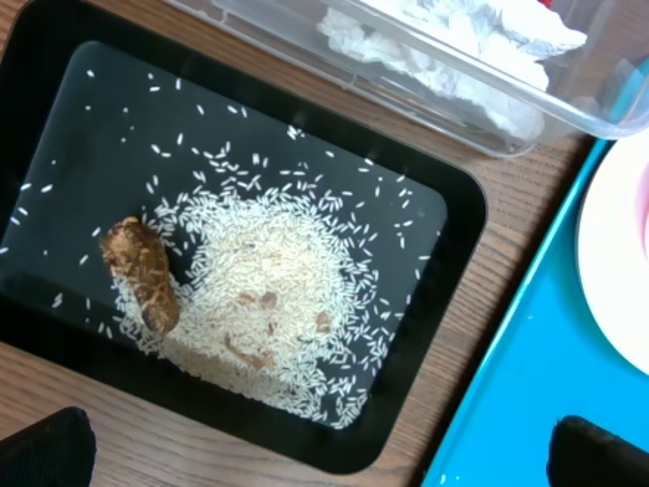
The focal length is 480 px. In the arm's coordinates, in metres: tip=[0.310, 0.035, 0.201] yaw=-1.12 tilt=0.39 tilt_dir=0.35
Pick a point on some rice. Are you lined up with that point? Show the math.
Rice: at (271, 296)
Spot straight below the gripper: (308, 298)
Offset right in the image ≈ -0.023 m
Offset up in the image ≈ 0.001 m
Image right, in the arm's axes = (cos(yaw), sin(yaw)) = (cos(-1.12), sin(-1.12)) = (0.436, -0.900)
Image up, in the arm's axes = (-sin(yaw), cos(yaw)) = (0.900, 0.436)
Move = offset right × image right + offset up × image up = -0.023 × (0.436, -0.900) + 0.001 × (0.900, 0.436) = (-0.009, 0.021) m
Goal = tip + move = (0.310, 0.035) + (-0.009, 0.021) = (0.301, 0.056) m
Distance to move = √((-0.009)² + 0.021²) = 0.023 m
Lined up (within 0.02 m)? 0.023 ≥ 0.02, so no
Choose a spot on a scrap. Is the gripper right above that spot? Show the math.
Scrap: at (143, 272)
Spot straight below the gripper: (308, 298)
Offset right in the image ≈ -0.092 m
Offset up in the image ≈ 0.017 m
Image right, in the arm's axes = (cos(yaw), sin(yaw)) = (cos(-1.12), sin(-1.12)) = (0.436, -0.900)
Image up, in the arm's axes = (-sin(yaw), cos(yaw)) = (0.900, 0.436)
Move = offset right × image right + offset up × image up = -0.092 × (0.436, -0.900) + 0.017 × (0.900, 0.436) = (-0.025, 0.090) m
Goal = tip + move = (0.310, 0.035) + (-0.025, 0.090) = (0.285, 0.125) m
Distance to move = √((-0.025)² + 0.090²) = 0.093 m
Lined up (within 0.02 m)? 0.093 ≥ 0.02, so no
